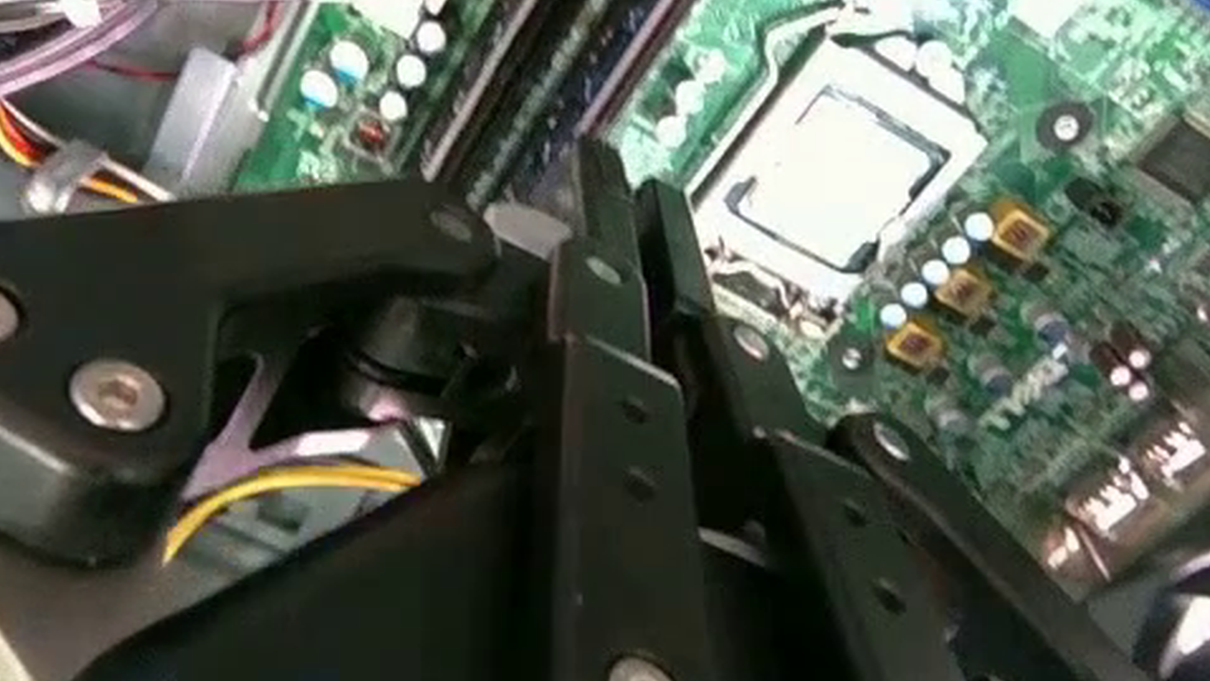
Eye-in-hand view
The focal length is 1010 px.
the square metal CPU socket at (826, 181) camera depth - 22.7 centimetres
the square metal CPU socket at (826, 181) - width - 5.9 centimetres
